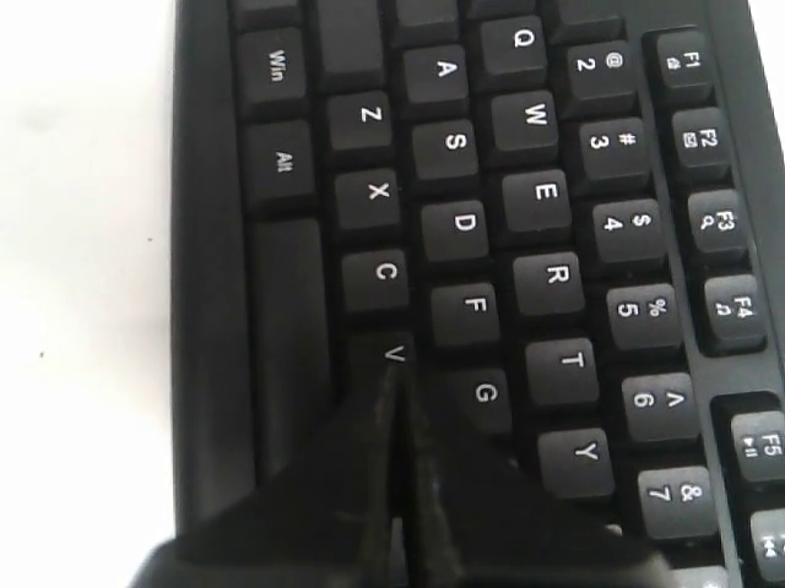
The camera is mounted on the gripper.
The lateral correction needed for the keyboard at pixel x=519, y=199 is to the right.
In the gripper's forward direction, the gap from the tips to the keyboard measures 0.033m.
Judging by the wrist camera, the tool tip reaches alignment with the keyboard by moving up.
